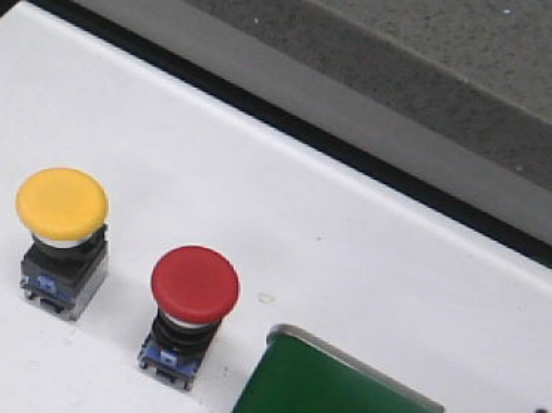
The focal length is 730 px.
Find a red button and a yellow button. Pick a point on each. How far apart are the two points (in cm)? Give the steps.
Red button: at (195, 284), depth ≈ 30.9 cm
Yellow button: at (60, 202), depth ≈ 31.4 cm
Offset in the image plane ≈ 6.8 cm
Depth offset = 31.4 - 30.9 = 0.5 cm
Distance = sqrt(offset in the image plane^2 + depth offset^2) = sqrt(6.8^2 + 0.5^2) = 6.8 cm
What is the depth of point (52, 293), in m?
0.351
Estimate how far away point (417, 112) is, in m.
0.406
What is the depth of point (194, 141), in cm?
44.3
